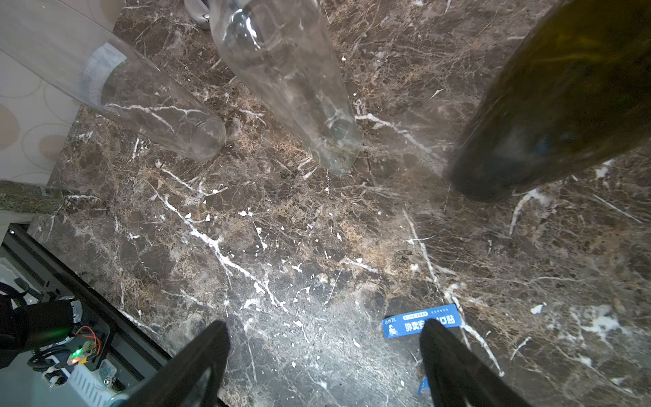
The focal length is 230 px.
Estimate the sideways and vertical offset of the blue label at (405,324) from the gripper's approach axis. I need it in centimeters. Right: 8.7 cm, down: 13.4 cm
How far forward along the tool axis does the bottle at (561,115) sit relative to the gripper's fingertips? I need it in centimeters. 5.0 cm
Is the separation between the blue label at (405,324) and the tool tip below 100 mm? No
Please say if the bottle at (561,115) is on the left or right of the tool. Right
